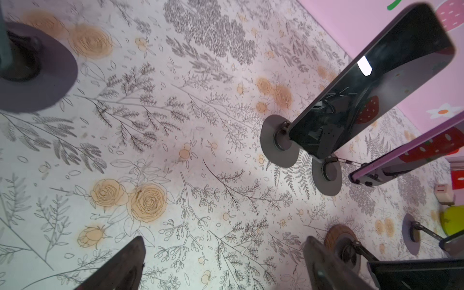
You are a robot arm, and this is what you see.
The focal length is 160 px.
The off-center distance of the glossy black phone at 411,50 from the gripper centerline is 17.0 cm to the right.
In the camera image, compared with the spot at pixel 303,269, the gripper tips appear higher.
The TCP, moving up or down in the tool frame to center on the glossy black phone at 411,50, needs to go 9.8 cm up.
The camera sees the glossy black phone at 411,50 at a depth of 14.7 cm.
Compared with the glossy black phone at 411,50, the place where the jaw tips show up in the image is lower.
